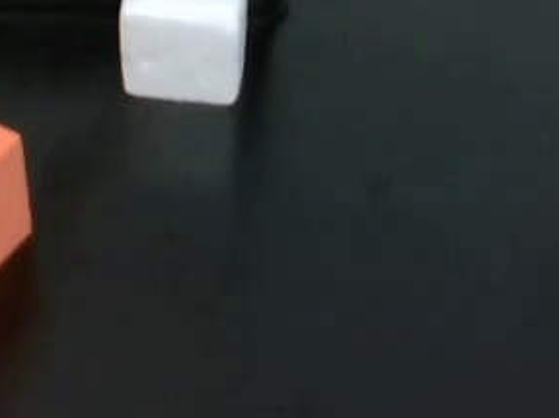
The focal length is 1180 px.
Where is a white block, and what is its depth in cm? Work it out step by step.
Position in the image: (184, 10)
Endpoints: (120, 25), (244, 36)
Size in pixels = √((244 - 120)² + (36 - 25)²) = 124 px
True size ≈ 3.6 cm
Distance from the camera = focal length · true size / size in pixels = 1180 · 3.6 / 124 = 34.3 cm
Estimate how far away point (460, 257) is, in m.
0.323
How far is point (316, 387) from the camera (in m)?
0.286
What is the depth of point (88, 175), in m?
0.329
